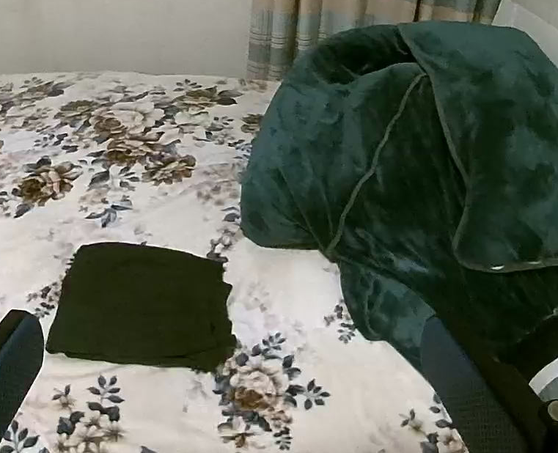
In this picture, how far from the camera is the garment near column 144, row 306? About 83.0cm.
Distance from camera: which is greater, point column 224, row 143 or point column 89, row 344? Point column 224, row 143.
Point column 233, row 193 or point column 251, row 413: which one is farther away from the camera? Point column 233, row 193.
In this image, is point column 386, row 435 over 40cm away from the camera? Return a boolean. True
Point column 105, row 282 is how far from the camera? About 85.2cm.
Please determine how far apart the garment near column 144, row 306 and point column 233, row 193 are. About 39.1cm.
